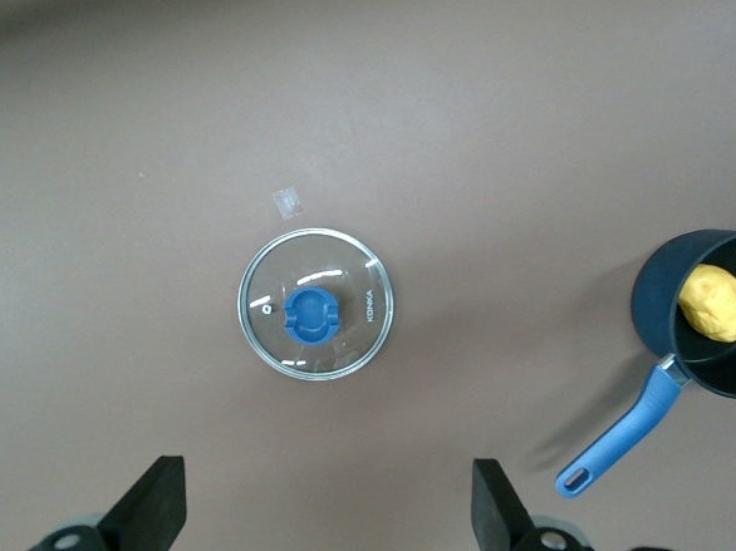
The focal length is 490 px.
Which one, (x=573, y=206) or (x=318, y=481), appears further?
(x=318, y=481)

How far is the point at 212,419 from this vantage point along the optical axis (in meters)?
0.56

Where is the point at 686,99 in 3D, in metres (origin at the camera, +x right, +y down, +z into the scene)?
(0.338, -0.187, 0.520)

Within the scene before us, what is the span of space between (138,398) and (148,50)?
0.38m

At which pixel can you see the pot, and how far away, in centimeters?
(660, 311), 49.1 centimeters

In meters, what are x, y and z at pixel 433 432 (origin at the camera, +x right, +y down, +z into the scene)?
(0.077, 0.184, 0.568)

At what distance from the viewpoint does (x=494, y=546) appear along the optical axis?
123 mm

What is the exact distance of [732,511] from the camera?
585 millimetres

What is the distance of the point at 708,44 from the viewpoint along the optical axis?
51.2cm

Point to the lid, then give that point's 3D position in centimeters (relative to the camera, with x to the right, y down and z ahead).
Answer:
[317, 306], at (-5.2, 3.2, 49.4)

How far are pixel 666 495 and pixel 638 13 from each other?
54.8cm

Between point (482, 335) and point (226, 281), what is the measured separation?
0.966 ft

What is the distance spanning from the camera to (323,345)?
1.811 feet

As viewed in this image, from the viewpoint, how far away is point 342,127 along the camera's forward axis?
51.9cm

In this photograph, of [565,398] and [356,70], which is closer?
[356,70]

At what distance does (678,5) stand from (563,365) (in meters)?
0.40

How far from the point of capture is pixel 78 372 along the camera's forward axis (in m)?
0.55

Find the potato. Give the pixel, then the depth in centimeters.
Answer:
(717, 304), 50.6 centimeters

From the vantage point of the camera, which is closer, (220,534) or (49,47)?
(49,47)

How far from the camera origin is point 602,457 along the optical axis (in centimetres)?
46.9
